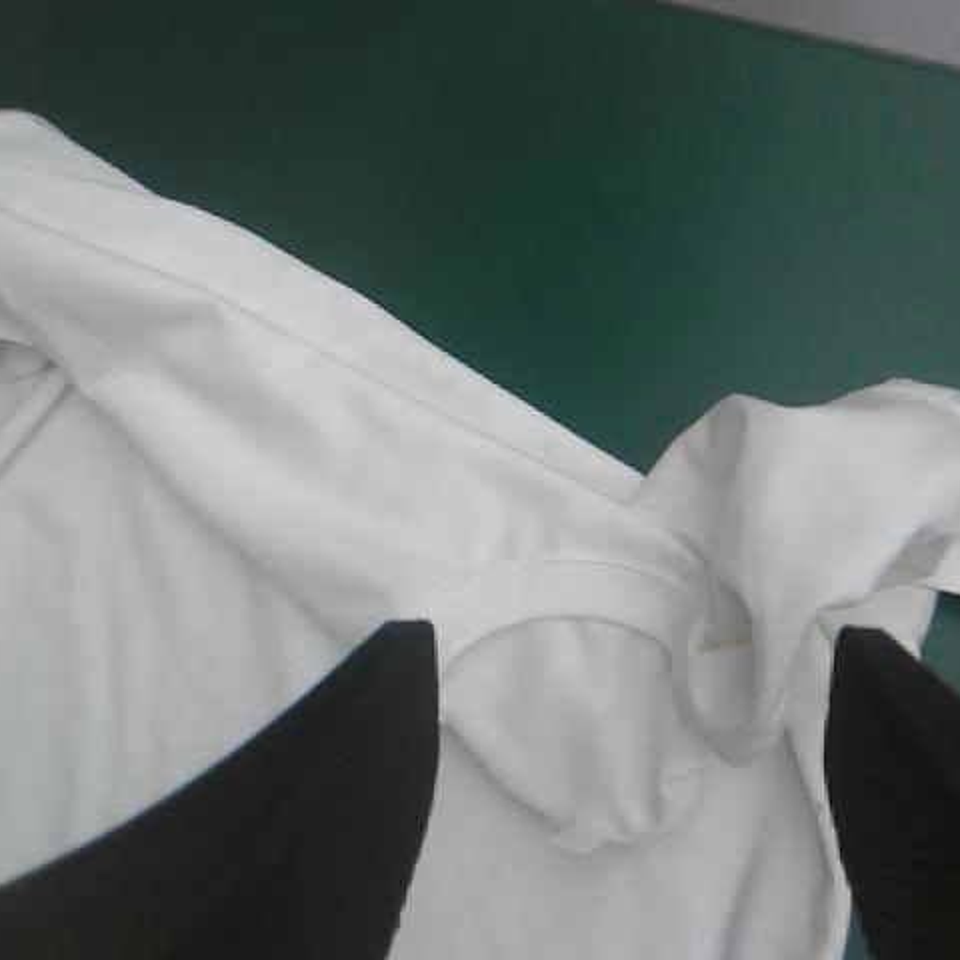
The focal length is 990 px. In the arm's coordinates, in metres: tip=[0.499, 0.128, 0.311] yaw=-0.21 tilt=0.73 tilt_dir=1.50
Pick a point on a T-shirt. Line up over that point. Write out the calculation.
T-shirt: at (245, 475)
Spot straight below the gripper: (702, 767)
Offset right in the image: about -0.177 m
Offset up in the image: about 0.106 m
Image right, in the arm's axes = (cos(yaw), sin(yaw)) = (cos(-0.21), sin(-0.21)) = (0.978, -0.208)
Image up, in the arm's axes = (-sin(yaw), cos(yaw)) = (0.208, 0.978)
Move = offset right * image right + offset up * image up = -0.177 * (0.978, -0.208) + 0.106 * (0.208, 0.978) = (-0.151, 0.140) m
New position = tip + move = (0.499, 0.128) + (-0.151, 0.140) = (0.348, 0.268) m
Distance to move = sqrt((-0.151)^2 + 0.140^2) = 0.206 m
Lined up already (within 0.02 m)? 0.206 >= 0.02, so no
